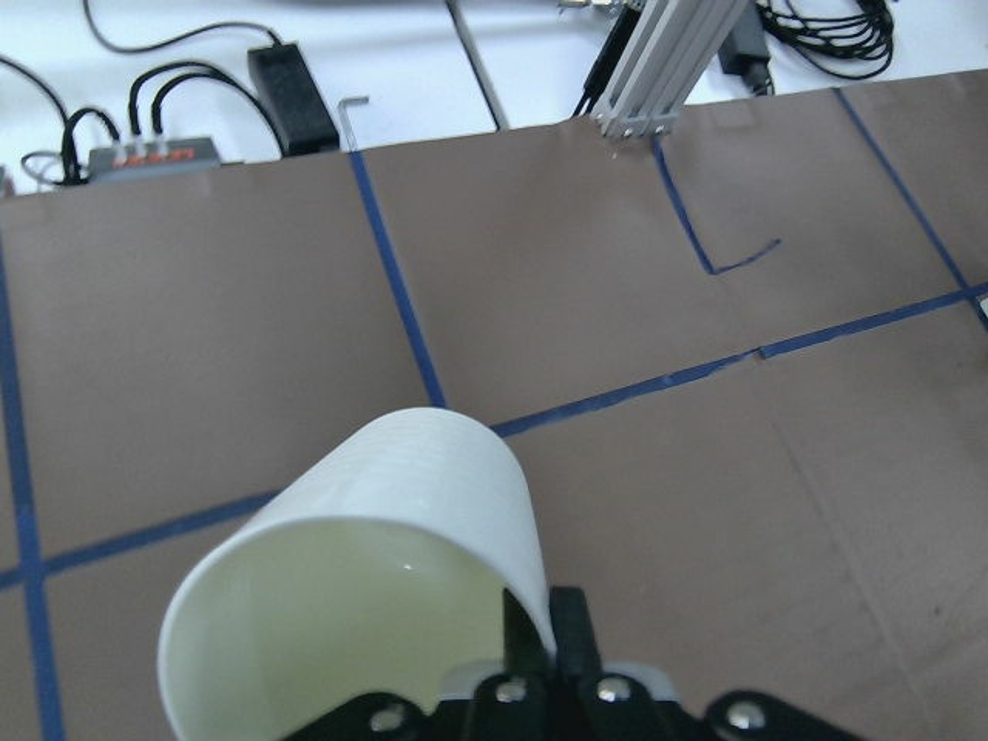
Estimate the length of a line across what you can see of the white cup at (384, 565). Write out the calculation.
Real size ≈ 7.9 cm
Edges: (168, 607), (537, 537)
Apparent size = √((537 − 168)² + (607 − 537)²) = 376 px
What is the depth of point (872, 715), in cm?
45.0
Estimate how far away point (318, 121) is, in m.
0.60
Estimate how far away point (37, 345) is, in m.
0.43
